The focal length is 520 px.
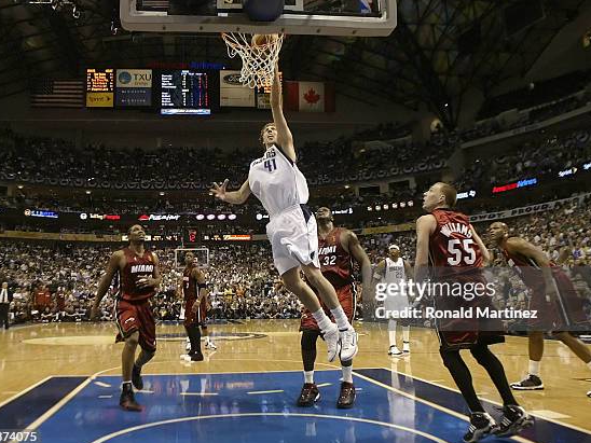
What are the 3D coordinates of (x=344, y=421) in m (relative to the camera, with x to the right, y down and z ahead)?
(0.43, 1.77, 4.57)

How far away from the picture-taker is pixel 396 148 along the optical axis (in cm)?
4008

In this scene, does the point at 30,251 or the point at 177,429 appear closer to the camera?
the point at 177,429

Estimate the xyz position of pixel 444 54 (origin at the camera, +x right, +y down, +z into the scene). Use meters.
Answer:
(9.61, -10.75, 33.30)

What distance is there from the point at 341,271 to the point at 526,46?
3170cm

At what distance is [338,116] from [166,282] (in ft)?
65.3

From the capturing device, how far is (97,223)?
3944 centimetres

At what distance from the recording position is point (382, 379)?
7143 mm

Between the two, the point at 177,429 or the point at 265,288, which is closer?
the point at 177,429

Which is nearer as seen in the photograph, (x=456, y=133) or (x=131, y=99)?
(x=131, y=99)

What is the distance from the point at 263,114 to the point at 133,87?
1550cm

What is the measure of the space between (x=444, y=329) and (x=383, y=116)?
39660mm

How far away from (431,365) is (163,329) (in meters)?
13.8

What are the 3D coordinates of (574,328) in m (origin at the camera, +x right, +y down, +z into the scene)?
(3.82, 1.46, 7.07)

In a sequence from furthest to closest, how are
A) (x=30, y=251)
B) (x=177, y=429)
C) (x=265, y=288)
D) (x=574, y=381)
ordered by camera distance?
(x=30, y=251)
(x=265, y=288)
(x=574, y=381)
(x=177, y=429)

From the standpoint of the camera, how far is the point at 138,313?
597 centimetres

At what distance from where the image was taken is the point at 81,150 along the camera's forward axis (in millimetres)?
40812

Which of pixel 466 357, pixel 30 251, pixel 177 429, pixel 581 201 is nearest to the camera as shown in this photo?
pixel 177 429

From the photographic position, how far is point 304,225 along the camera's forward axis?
4788 mm

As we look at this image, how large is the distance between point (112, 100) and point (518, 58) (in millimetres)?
25092

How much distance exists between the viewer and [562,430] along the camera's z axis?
423cm

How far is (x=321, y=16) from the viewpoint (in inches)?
209

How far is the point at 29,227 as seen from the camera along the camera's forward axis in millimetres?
37218
